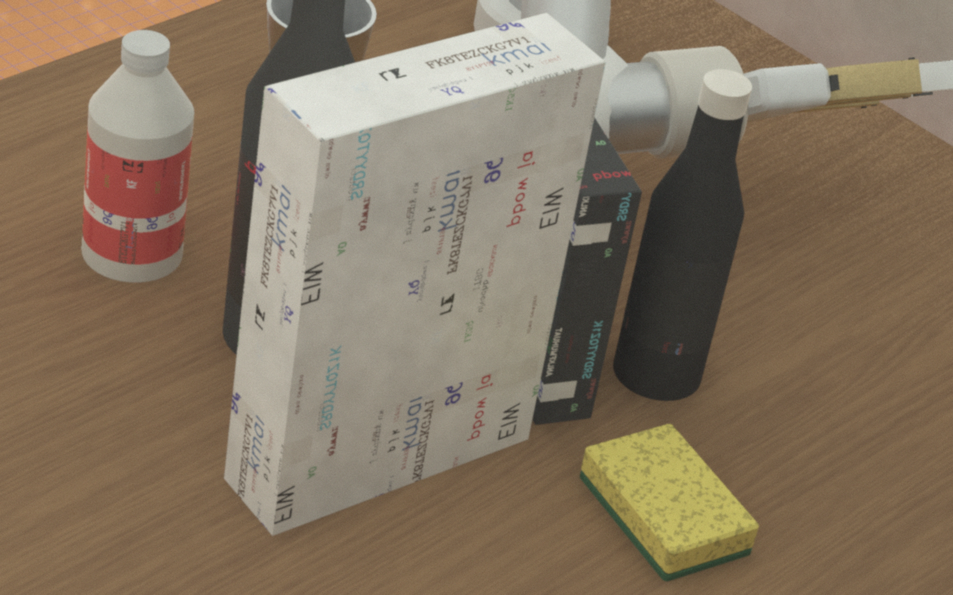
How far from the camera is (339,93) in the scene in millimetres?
1286

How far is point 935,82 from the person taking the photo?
5.606 feet

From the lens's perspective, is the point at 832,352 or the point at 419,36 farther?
the point at 419,36

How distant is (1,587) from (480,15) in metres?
0.702

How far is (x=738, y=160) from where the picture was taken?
5.945 ft

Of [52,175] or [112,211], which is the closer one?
[112,211]

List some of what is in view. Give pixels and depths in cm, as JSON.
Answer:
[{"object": "bottle", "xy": [137, 166], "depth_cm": 153.6}]

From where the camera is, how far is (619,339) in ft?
5.191

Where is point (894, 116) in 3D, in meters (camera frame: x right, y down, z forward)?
(0.330, -0.143, 1.893)

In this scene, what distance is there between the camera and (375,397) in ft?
4.610

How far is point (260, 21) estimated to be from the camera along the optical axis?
6.140ft

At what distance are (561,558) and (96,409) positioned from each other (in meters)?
0.304

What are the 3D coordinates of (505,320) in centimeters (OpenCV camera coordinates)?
(1.8, 1.4, 143.7)

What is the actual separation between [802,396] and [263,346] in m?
0.414

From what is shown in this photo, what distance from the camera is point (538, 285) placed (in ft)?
4.711

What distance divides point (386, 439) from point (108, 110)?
288mm

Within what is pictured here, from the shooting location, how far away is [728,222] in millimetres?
1495

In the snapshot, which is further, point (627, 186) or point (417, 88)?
point (627, 186)
